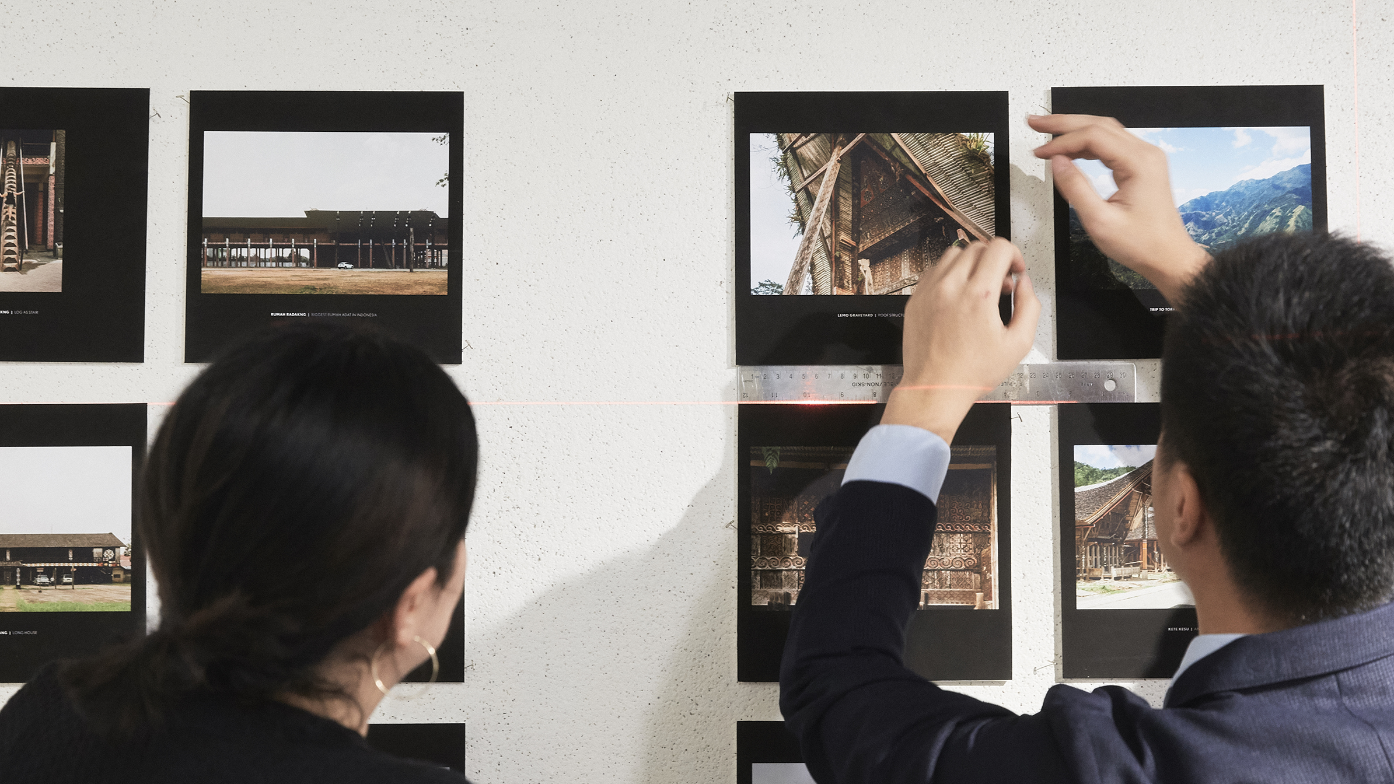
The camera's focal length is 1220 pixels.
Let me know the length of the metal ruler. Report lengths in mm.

309mm

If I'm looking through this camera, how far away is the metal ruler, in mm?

957mm

